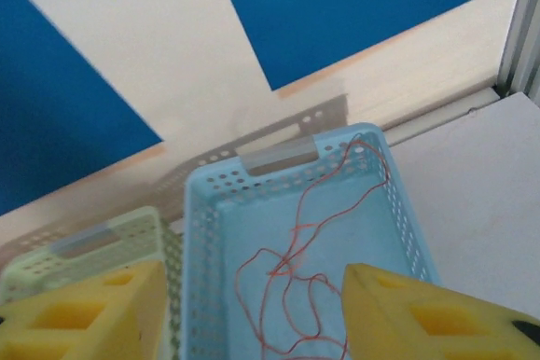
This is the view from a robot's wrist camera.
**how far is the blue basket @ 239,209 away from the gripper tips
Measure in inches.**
14 inches

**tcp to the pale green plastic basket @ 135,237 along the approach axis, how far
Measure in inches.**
10 inches

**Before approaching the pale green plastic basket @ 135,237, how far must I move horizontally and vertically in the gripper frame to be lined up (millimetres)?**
136 millimetres left, 210 millimetres down

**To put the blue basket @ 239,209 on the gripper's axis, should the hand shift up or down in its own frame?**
down

